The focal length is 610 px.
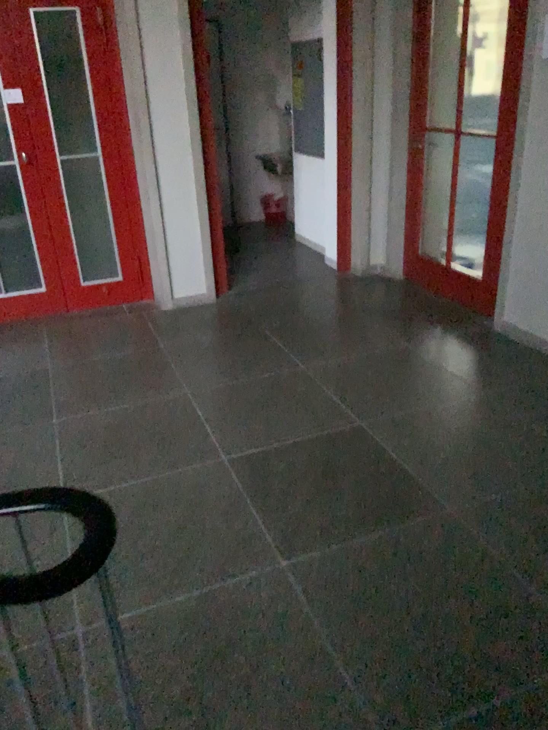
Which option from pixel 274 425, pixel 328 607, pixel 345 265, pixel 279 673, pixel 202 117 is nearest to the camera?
pixel 279 673

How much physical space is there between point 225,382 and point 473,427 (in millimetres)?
1299

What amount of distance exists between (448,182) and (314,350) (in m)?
1.58

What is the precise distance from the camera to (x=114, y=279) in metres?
4.53

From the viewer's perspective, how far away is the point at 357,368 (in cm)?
340

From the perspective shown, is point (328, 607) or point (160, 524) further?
point (160, 524)

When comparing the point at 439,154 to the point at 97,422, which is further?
the point at 439,154

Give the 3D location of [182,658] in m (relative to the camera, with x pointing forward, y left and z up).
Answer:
(1.75, 0.26, -0.87)

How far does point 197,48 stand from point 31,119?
1.17 m

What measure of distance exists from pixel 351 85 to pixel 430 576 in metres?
3.75

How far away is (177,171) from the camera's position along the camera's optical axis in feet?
13.6

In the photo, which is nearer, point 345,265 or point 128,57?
point 128,57

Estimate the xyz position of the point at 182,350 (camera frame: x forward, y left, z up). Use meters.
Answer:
(3.71, 0.55, 0.04)

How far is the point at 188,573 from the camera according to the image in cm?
205

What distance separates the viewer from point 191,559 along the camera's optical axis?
6.93 feet

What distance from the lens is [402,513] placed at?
227 centimetres

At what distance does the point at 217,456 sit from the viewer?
8.78ft

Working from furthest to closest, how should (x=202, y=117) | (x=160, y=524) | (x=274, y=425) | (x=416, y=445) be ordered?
(x=202, y=117)
(x=274, y=425)
(x=416, y=445)
(x=160, y=524)

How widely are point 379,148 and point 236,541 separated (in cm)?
346

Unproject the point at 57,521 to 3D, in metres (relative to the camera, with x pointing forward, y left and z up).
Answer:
(2.27, 0.80, -0.61)

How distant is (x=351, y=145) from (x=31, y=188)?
2.36m

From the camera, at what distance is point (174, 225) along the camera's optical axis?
422 cm

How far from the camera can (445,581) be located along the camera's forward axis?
6.43 ft
